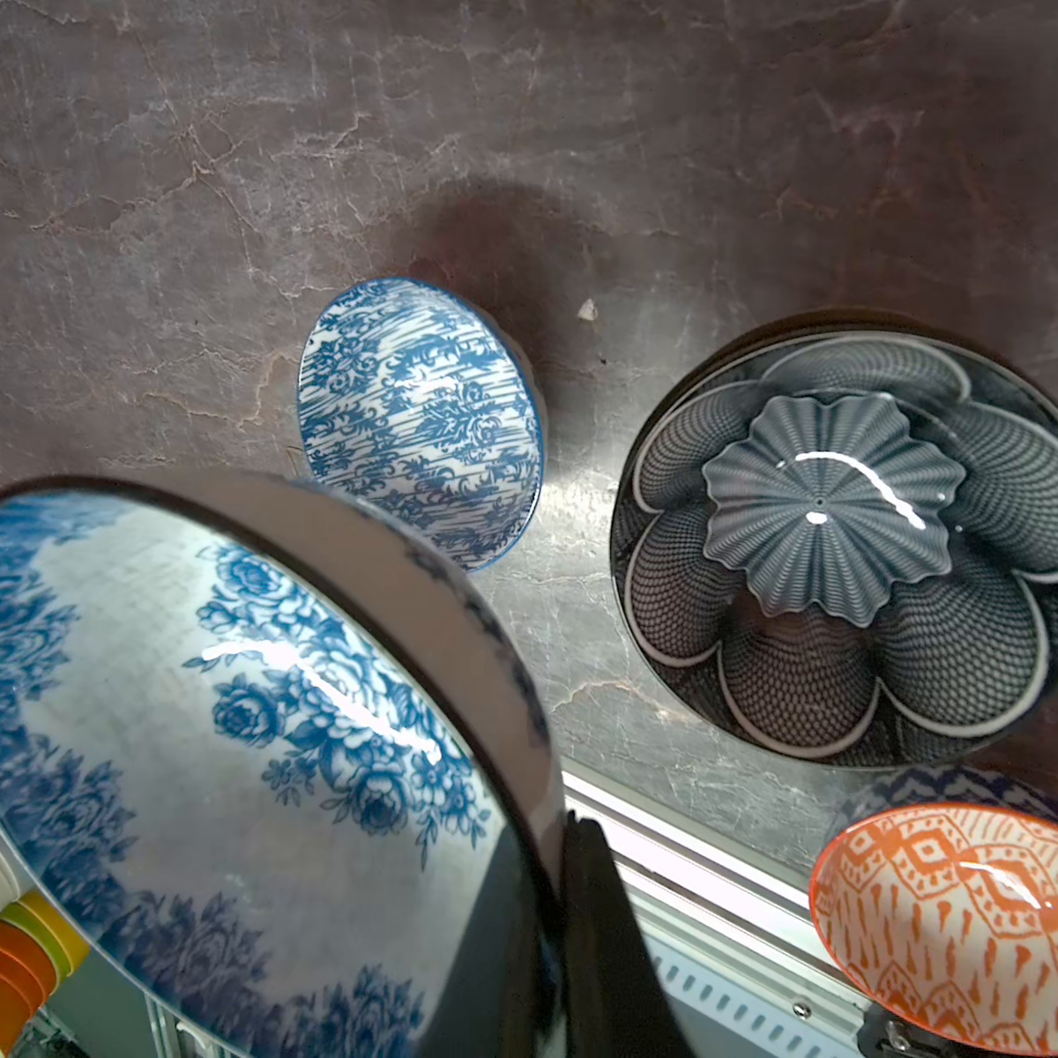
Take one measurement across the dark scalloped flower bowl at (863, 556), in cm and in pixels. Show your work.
Actual size ~ 11.3 cm
Edges: (783, 754), (943, 335)
Size in pixels = sqrt((943 - 783)**2 + (754 - 335)**2) = 449 px
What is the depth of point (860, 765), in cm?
16.6
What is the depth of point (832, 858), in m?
0.25
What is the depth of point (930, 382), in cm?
14.1
